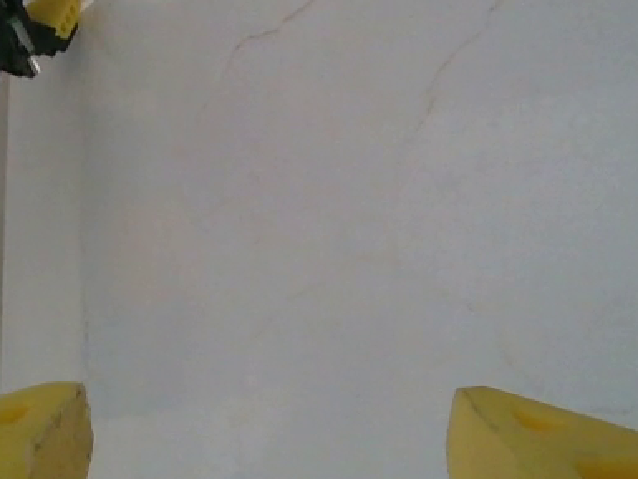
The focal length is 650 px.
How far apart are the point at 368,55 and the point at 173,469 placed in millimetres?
314

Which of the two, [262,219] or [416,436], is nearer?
[416,436]

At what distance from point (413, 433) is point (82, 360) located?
34.4 centimetres

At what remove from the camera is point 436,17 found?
1.030 feet

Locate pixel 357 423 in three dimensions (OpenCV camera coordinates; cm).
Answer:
(1.9, 9.4, 34.8)

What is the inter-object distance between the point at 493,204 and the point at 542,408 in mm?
216

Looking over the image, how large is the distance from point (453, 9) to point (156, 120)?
25.6 cm

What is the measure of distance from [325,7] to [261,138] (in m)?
0.088

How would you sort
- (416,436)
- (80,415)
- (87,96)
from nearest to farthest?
(80,415) < (416,436) < (87,96)

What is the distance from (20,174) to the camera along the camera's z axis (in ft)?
2.166

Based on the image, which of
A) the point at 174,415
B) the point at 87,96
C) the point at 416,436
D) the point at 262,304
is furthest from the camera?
the point at 87,96

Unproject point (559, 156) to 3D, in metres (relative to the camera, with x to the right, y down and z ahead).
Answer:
(0.098, -0.035, 0.275)

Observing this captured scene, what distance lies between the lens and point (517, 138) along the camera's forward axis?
0.942 feet

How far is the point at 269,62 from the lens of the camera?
395mm

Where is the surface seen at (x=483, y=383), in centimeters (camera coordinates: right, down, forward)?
(7.1, 6.3, 29.9)

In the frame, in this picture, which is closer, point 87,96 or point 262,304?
point 262,304

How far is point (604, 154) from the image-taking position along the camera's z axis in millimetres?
263

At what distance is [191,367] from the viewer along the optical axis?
44.8cm

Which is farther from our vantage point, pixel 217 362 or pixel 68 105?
pixel 68 105

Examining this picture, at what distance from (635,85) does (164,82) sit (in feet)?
1.075

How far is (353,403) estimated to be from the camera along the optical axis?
13.77 inches

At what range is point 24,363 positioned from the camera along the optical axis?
650 millimetres

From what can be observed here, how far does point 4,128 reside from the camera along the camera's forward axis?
2.432 ft
